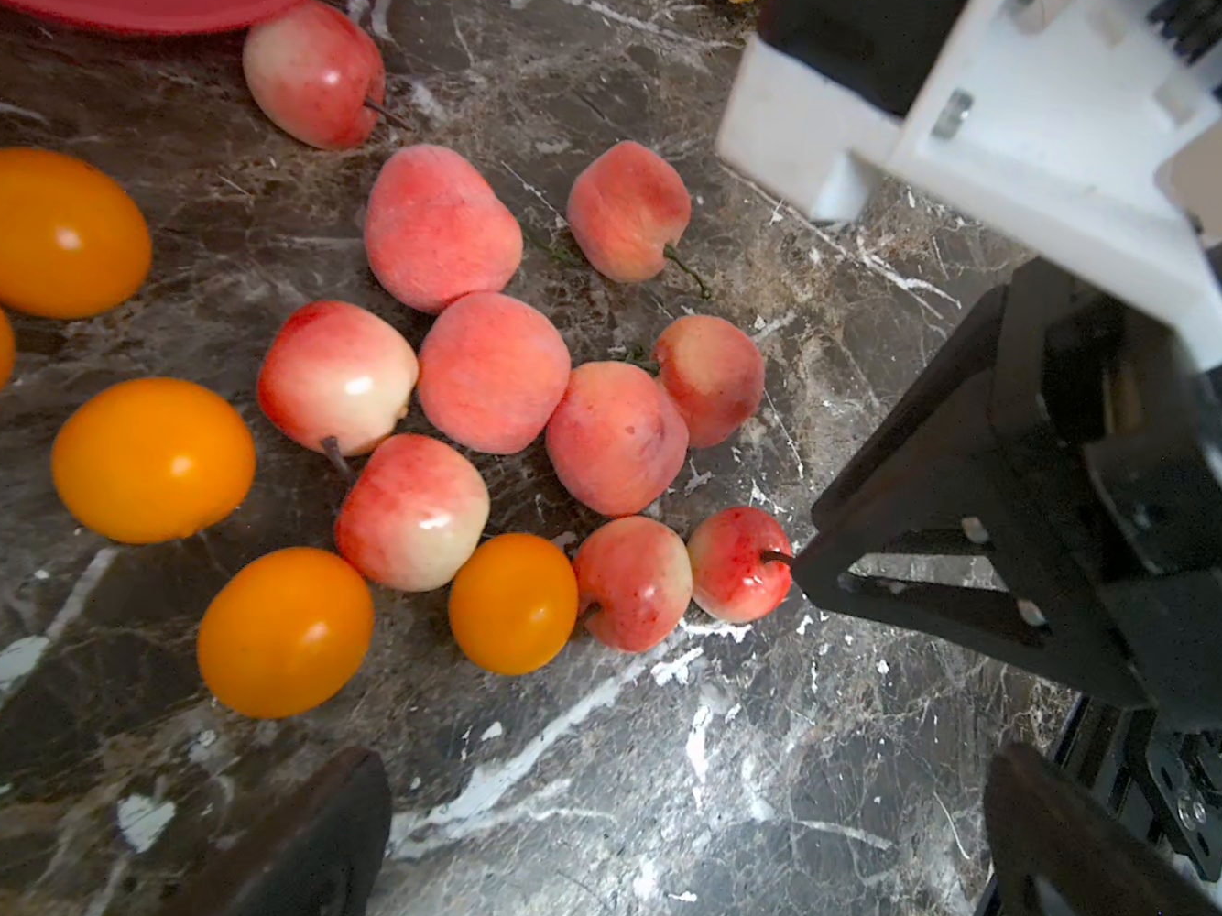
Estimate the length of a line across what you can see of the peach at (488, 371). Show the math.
Physical span: about 3.7 cm
Opposite edges: (427, 335), (554, 410)
Span in the image = sqrt((554 - 427)^2 + (410 - 335)^2) = 147 px
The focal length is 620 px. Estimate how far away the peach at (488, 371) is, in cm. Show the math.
Distance = focal length * physical span / span in the image = 620 * 3.7 / 147 = 15.6 cm
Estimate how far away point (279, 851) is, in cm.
7.2
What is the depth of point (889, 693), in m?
0.245
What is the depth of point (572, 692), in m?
0.181
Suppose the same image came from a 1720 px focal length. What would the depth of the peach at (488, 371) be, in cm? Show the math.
Distance = focal length * physical span / span in the image = 1720 * 3.7 / 147 = 43.3 cm
